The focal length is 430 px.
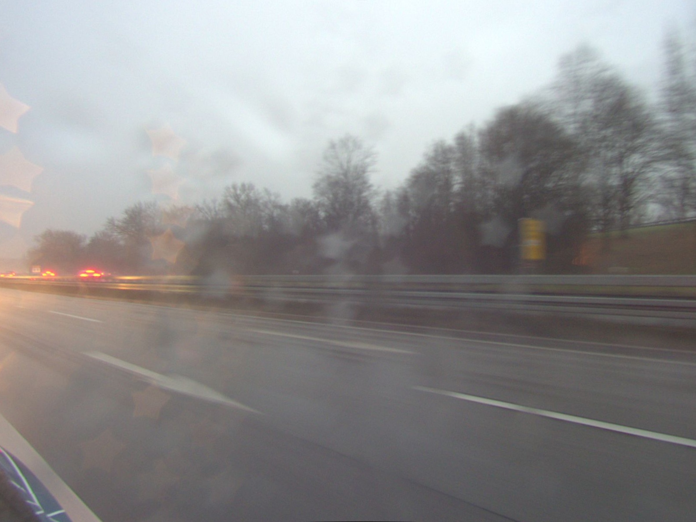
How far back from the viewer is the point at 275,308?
15.1 metres

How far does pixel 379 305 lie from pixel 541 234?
17155 mm

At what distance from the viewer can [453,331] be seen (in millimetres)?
9354

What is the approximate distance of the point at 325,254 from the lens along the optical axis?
48612 mm

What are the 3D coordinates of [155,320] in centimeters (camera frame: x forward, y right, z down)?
(1324, -576, 173)

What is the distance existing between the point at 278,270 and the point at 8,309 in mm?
31476

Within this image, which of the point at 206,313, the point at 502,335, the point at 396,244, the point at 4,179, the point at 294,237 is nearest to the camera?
the point at 4,179

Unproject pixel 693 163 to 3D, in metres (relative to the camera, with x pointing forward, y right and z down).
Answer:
(25.33, 20.84, -5.72)

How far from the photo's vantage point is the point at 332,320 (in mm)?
11743

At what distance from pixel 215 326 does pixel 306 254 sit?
3767 cm

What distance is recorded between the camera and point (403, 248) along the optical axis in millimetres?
53422

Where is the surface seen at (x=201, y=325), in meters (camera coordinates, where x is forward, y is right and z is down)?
(11.75, -3.90, 1.68)

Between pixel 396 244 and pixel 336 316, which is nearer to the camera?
pixel 336 316

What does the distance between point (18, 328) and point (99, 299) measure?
1331 cm

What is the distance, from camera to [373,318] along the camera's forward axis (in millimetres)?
11376

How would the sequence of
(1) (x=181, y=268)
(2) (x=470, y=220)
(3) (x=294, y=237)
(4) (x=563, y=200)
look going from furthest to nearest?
(1) (x=181, y=268)
(3) (x=294, y=237)
(2) (x=470, y=220)
(4) (x=563, y=200)

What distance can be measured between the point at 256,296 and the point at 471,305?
27.7ft

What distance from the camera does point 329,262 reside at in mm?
47055

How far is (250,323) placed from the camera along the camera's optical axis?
445 inches

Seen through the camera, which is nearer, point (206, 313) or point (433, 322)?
point (433, 322)

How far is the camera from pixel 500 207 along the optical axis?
1460 inches

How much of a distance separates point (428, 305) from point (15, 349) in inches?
343

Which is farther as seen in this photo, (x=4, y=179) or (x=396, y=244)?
(x=396, y=244)
